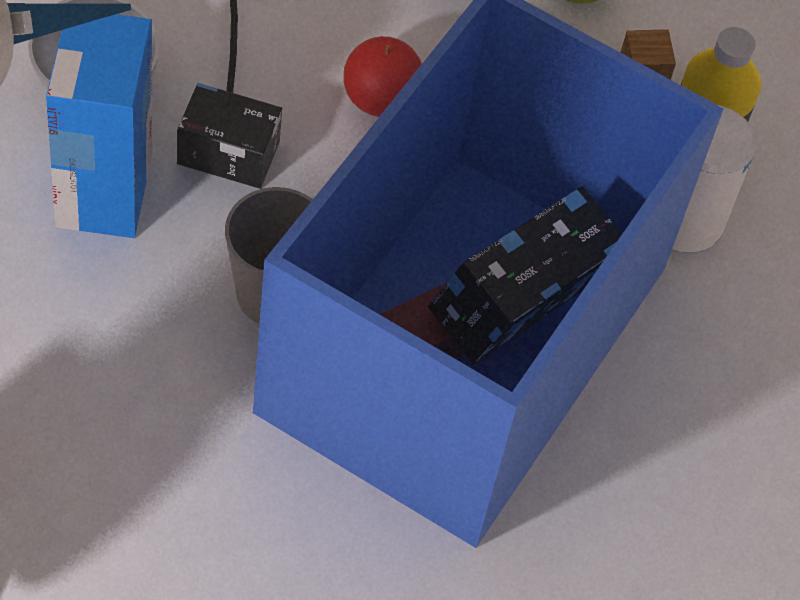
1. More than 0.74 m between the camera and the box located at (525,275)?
yes
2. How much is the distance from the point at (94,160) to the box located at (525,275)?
The estimated distance from the box located at (525,275) to the point at (94,160) is 0.34 m.
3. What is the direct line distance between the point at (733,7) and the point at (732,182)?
The real-world distance between the point at (733,7) and the point at (732,182) is approximately 0.28 m.
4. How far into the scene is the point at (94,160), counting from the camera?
The distance between the lens and the point at (94,160) is 1.68 m.
